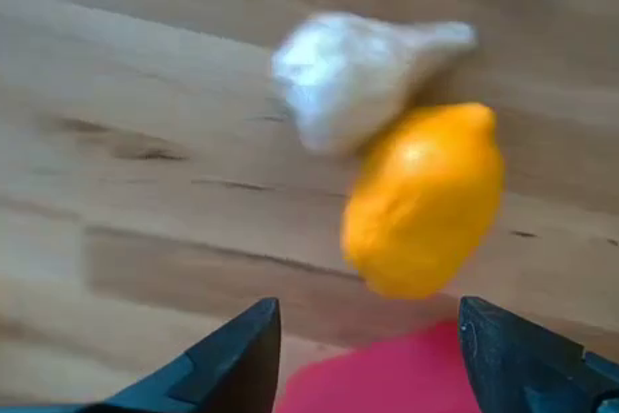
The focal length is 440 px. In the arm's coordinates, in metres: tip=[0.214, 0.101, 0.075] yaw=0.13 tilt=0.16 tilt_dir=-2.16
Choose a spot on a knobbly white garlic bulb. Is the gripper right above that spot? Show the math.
Knobbly white garlic bulb: at (353, 60)
Where the gripper would land: (381, 240)
Gap right in the picture ≈ -0.012 m
Gap up in the picture ≈ 0.055 m
Picture right, in the arm's axes = (cos(yaw), sin(yaw)) = (cos(0.13), sin(0.13)) = (0.992, 0.130)
Picture up, in the arm's axes = (-sin(yaw), cos(yaw)) = (-0.130, 0.992)
Move = gap right × picture right + gap up × picture up = -0.012 × (0.992, 0.130) + 0.055 × (-0.130, 0.992) = (-0.019, 0.053) m
New position = tip + move = (0.214, 0.101) + (-0.019, 0.053) = (0.195, 0.154) m
Distance to move = √((-0.019)² + 0.053²) = 0.056 m
Lined up (within 0.02 m)? 0.056 ≥ 0.02, so no
